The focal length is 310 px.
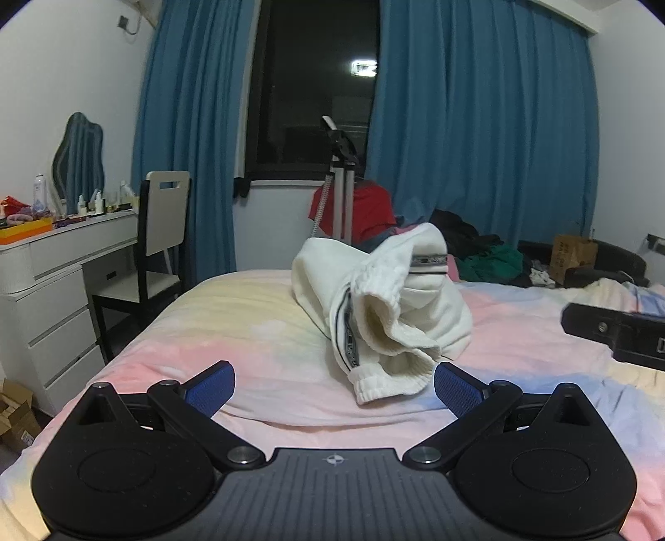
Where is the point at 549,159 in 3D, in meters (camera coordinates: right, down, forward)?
(1.393, -0.839, 1.532)

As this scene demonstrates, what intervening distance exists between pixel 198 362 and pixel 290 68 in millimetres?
1976

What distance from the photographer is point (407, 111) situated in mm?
1517

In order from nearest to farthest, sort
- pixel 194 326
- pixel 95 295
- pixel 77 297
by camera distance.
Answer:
pixel 194 326, pixel 77 297, pixel 95 295

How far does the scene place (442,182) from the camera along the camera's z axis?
1.701 m

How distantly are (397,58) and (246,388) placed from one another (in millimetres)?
1868

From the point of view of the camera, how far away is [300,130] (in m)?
1.789

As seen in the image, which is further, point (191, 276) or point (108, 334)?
point (191, 276)

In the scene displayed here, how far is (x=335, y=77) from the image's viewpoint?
5.379 feet

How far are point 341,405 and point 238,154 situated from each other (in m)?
1.870

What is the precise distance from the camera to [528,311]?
64.4cm

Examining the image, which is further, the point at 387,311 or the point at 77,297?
the point at 77,297

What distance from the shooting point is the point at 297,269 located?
610 millimetres

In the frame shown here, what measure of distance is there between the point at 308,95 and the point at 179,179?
3.274 ft

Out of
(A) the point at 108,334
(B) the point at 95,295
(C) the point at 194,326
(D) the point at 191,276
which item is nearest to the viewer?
(C) the point at 194,326

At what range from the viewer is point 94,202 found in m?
1.361

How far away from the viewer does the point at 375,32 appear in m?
1.491

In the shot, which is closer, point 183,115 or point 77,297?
point 77,297

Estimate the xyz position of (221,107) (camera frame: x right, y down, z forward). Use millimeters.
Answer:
(-688, -1109, 1576)

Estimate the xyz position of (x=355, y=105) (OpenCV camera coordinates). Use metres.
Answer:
(0.131, -1.134, 1.684)

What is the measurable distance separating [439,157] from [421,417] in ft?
5.427

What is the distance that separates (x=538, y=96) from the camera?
4.541ft

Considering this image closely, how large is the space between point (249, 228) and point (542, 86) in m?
2.189
